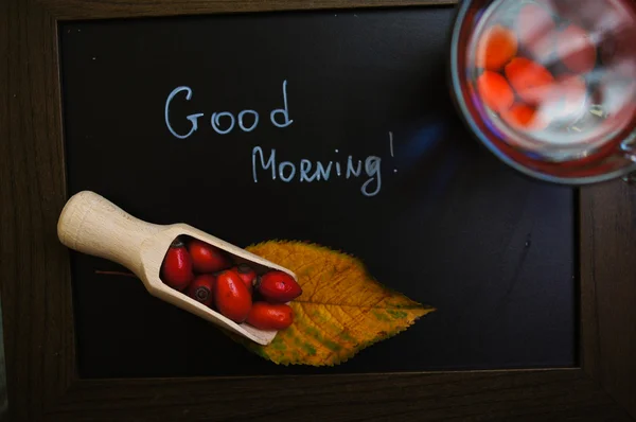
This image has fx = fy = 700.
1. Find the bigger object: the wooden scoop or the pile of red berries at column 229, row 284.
wooden scoop
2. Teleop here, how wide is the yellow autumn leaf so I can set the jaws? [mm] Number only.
51
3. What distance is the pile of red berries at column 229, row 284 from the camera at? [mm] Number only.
302
